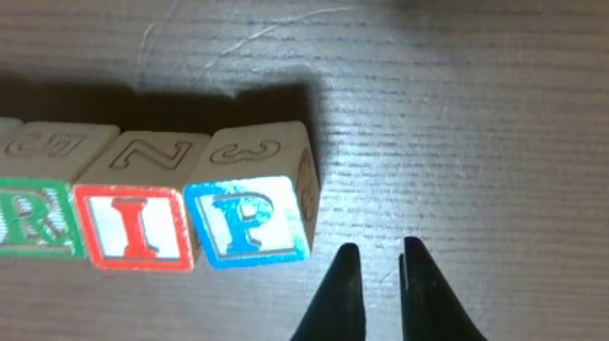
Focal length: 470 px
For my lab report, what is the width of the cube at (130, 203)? approximately 2.9 cm
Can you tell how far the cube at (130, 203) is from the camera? approximately 12.7 cm
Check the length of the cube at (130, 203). approximately 4.1 cm
